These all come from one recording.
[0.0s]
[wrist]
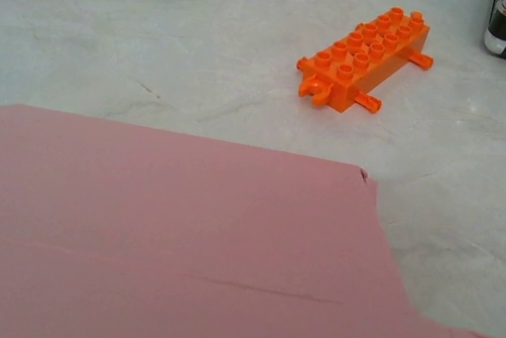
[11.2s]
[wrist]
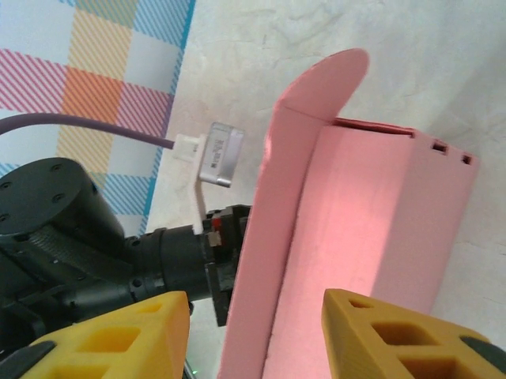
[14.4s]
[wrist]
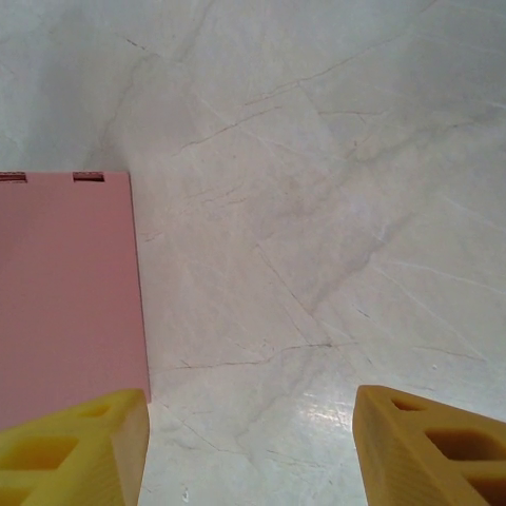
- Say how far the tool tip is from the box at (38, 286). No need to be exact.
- approximately 16 centimeters
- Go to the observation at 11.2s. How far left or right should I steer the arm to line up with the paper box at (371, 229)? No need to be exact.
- right 5 centimeters
